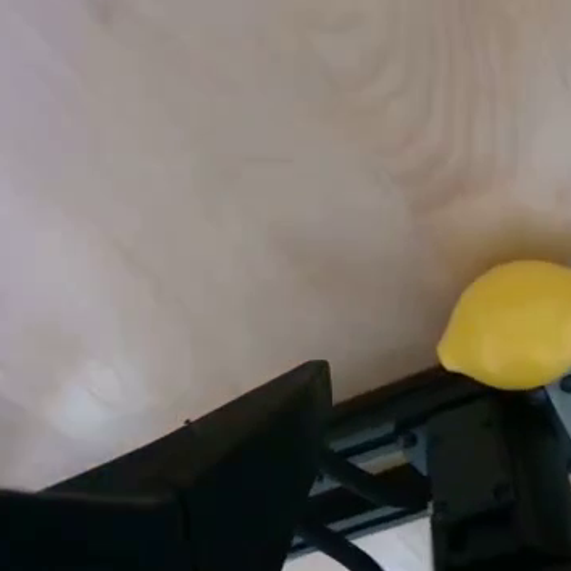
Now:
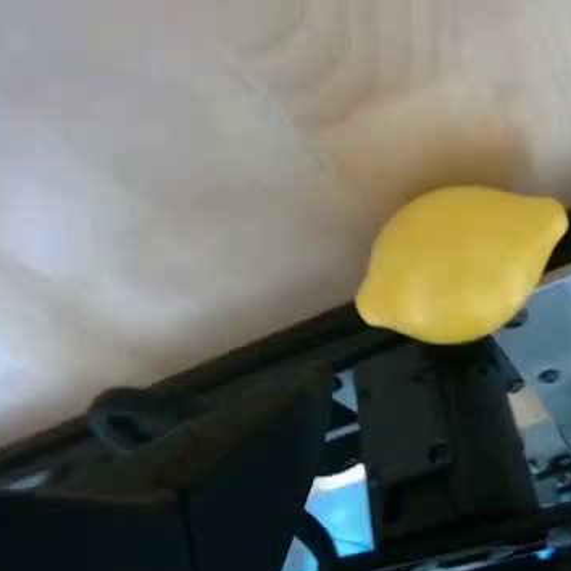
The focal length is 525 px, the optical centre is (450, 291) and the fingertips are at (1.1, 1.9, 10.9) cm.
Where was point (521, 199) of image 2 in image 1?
out of view
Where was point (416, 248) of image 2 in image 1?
[489, 304]
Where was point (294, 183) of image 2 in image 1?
[400, 256]
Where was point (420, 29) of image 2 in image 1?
[504, 139]
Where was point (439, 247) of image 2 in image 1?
[511, 306]
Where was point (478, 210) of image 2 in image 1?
[540, 277]
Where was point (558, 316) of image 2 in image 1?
out of view
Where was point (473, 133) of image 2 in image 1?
[541, 221]
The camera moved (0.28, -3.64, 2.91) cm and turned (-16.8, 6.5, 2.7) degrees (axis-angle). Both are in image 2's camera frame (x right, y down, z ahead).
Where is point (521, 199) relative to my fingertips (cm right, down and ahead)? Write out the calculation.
In image 1: out of view, so can't triangulate
Estimated depth ~ 15.6 cm
Right of the camera = (x - centre x) * depth / focal length = (521 - 450) * 15.6 / 525 = 2.1 cm
Down from the camera = (y - centre y) * depth / focal length = (199 - 291) * 15.6 / 525 = -2.7 cm
From the fingertips = (right, down, depth) - fingertips = (2.1, -2.7, 15.6) - (1.1, 1.9, 10.9) = (1.0, -4.6, 4.7) cm
Would the fingertips close on that exact spot? no
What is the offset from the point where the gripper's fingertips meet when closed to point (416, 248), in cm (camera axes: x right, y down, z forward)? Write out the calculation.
In image 1: (489, 304)
Lens distortion: small
With the camera's turn undone = (489, 304) rotated by (16.8, -6.5, -2.7) degrees = (426, 146)
Disparity in y = 146 - 248 = -102 px
Pixels from centre = 146 - 291 = -145 px
Depth = (focal length * move down - pixels from centre * move ahead) / disparity = (525 * (-3.64) - (-145) * 2.91) / (-102) = (-1911 - (-421.95)) / (-102) = -1489.05 / (-102) = 14.6 cm
Right of the camera = (x - centre x) * depth / focal length = (416 - 450) * 14.6 / 525 = -0.9 cm
Down from the camera = (y - centre y) * depth / focal length = (248 - 291) * 14.6 / 525 = -1.2 cm
From the fingertips = (right, down, depth) - fingertips = (-0.9, -1.2, 14.6) - (1.1, 1.9, 10.9) = (-2.0, -3.1, 3.7) cm
Would the fingertips close on that exact spot? no
